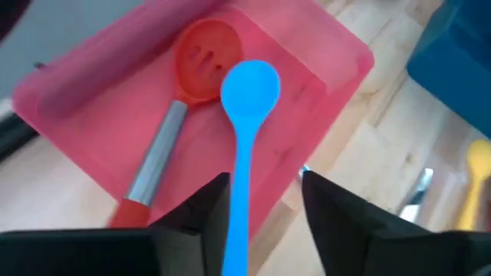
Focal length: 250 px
For alignment with the red handle, what lateral step should the arm take?

7.4 cm to the left

Q: lateral offset of the blue spatula @ (251, 81) from the end effector's fingertips.

0.7 cm to the left

Aligning with the orange spatula @ (209, 46). Lateral correction? Vertical correction?

5.1 cm to the left and 5.9 cm up

How far does the yellow spoon sit to either side of the jaws?

29.8 cm to the right

